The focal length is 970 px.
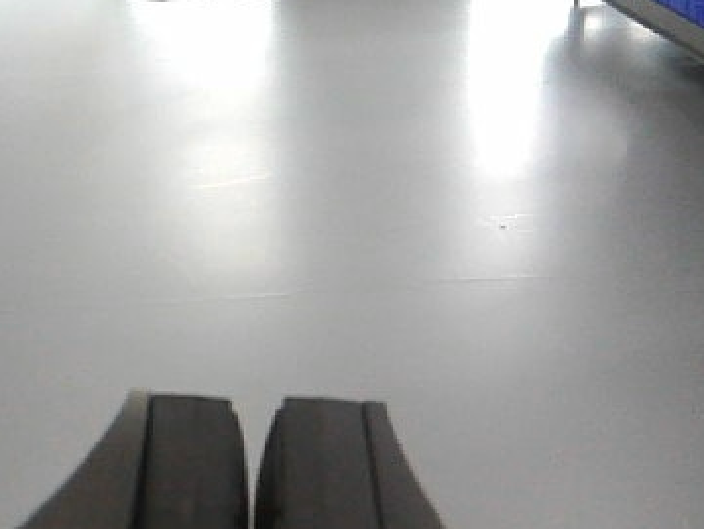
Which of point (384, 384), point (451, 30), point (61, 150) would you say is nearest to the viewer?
point (384, 384)

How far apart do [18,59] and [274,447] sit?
364.0cm

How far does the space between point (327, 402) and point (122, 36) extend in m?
3.797

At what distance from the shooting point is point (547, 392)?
164.9cm

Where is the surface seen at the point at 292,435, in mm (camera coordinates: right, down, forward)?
(-7, 19, 110)

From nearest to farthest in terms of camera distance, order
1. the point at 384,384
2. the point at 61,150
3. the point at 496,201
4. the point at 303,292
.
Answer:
the point at 384,384 → the point at 303,292 → the point at 496,201 → the point at 61,150

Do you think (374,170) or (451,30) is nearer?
(374,170)

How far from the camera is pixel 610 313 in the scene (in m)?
1.867

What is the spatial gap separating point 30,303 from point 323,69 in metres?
1.633

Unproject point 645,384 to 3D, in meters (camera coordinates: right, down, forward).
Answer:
(0.476, 0.196, 1.674)

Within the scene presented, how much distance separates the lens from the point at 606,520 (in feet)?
4.562

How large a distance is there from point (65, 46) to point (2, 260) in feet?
5.853

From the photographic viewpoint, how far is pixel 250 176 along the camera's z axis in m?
2.466

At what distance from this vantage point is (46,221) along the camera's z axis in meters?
2.236

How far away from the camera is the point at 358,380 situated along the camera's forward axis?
5.491 feet

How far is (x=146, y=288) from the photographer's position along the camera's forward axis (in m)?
1.954

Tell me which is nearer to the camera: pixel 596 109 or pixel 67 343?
pixel 67 343

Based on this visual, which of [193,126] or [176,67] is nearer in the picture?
[193,126]

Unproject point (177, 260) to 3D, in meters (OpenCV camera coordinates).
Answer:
(-0.371, -0.009, 2.060)

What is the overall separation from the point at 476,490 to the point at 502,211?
94.5 cm

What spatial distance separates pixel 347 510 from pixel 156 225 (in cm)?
215.9

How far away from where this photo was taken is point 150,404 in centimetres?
11.6

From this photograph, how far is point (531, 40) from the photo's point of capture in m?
3.458
